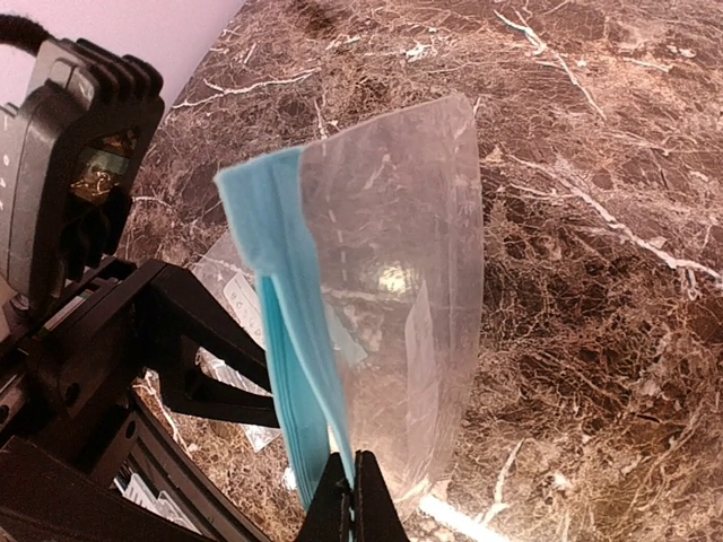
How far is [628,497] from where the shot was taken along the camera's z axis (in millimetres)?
169

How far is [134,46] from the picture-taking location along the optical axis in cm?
48.1

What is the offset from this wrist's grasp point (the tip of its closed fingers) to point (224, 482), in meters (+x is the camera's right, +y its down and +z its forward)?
(-0.115, 0.138, 0.207)

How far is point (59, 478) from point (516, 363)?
240 mm

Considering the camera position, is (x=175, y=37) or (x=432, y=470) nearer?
(x=432, y=470)

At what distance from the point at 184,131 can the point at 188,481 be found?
44.5 centimetres

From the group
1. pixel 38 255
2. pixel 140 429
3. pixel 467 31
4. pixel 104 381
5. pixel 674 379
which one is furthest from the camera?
pixel 140 429

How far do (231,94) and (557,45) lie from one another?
15.53 inches

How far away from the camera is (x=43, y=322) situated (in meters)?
0.09

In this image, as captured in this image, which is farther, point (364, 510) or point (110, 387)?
point (110, 387)

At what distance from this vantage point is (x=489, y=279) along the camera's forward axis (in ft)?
0.83

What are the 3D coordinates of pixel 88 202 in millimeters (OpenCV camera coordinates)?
(-62, -16, 76)

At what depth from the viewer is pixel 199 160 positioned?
0.45 metres

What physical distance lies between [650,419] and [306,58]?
48.0cm

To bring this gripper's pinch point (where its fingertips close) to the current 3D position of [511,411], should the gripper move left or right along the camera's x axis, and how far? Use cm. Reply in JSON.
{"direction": "right", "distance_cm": 10.1}

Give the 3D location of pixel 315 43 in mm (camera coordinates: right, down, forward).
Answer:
(-43, -277, 413)

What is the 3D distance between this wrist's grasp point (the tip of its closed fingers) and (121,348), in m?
0.09

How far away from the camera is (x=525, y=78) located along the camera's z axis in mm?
278

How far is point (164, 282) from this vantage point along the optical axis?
0.422 ft

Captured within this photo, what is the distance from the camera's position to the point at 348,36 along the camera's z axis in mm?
390

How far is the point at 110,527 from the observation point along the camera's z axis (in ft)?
0.20

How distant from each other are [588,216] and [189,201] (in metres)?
0.41

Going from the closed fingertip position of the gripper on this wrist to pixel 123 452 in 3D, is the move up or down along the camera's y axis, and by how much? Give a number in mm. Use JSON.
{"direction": "down", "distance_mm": 19}

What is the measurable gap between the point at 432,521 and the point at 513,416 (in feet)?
0.30

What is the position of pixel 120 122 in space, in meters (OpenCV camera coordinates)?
(-0.049, -0.031, 0.067)

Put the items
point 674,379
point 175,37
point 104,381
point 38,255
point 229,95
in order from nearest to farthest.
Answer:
point 38,255 → point 104,381 → point 674,379 → point 229,95 → point 175,37
